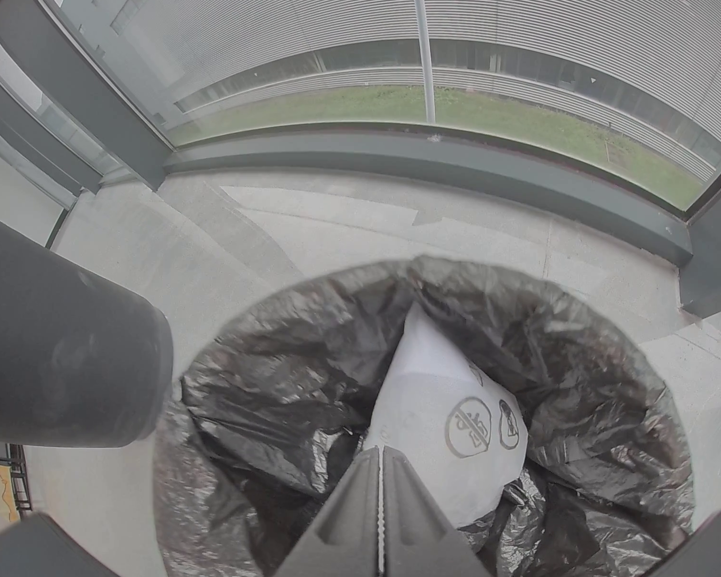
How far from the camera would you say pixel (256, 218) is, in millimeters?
Approximately 481 millimeters.

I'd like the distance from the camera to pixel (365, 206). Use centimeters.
Approximately 41 centimeters.

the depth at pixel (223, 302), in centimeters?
Approximately 42 centimeters.

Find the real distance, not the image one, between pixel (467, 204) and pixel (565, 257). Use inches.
Approximately 7 inches.

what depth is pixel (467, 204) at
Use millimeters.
Approximately 365 millimeters.

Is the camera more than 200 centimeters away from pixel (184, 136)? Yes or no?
No.

